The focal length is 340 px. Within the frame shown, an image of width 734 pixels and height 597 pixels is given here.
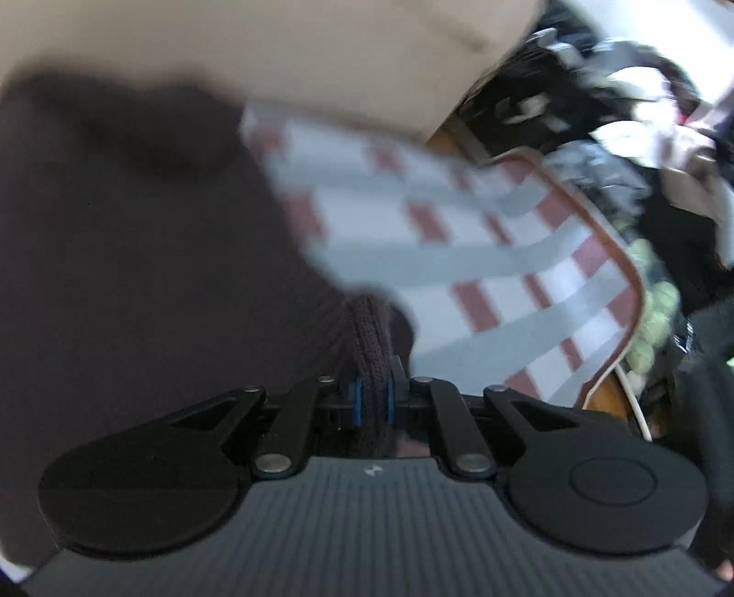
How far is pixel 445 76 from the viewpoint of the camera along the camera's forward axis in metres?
0.499

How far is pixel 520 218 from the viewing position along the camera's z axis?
0.602 m

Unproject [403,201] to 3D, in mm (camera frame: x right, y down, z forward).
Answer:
(36, -122, 416)

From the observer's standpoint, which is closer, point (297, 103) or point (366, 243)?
point (366, 243)

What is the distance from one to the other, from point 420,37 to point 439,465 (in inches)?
22.01

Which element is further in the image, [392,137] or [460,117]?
[460,117]

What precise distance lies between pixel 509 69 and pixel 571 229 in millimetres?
360

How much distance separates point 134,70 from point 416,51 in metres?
0.410

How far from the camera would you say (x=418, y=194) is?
449mm

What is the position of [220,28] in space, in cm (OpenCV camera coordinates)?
(-18.5, -32.6, 28.1)

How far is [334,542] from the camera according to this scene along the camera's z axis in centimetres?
4.2

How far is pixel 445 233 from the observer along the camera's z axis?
1.394ft

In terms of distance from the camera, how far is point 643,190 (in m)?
0.489

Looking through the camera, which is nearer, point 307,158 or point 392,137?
point 307,158

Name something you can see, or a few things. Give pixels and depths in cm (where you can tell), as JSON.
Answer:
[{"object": "plaid cloth", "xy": [504, 256], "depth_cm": 49.2}, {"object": "dark brown knit garment", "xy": [137, 256]}]

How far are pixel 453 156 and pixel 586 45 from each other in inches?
16.76

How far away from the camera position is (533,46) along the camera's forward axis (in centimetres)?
50.1

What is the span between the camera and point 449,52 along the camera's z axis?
0.451 metres
